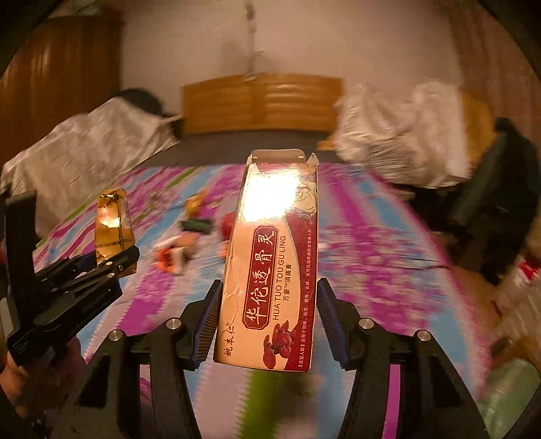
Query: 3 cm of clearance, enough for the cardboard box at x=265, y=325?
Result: No.
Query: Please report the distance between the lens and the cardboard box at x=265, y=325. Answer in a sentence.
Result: The cardboard box at x=265, y=325 sits about 10.2 cm away.
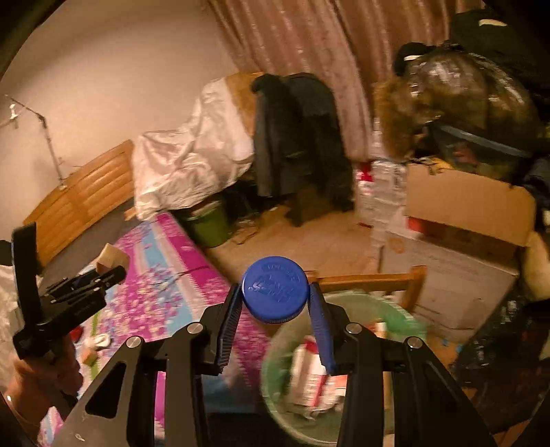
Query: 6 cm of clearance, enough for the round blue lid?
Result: Yes.
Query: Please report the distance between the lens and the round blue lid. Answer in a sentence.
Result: The round blue lid sits about 11.9 cm away.
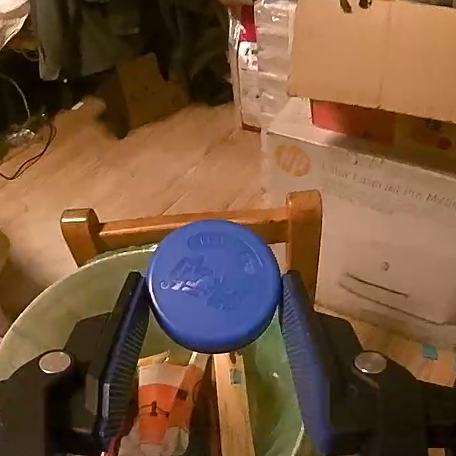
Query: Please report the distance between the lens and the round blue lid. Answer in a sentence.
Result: The round blue lid sits about 12.0 cm away.
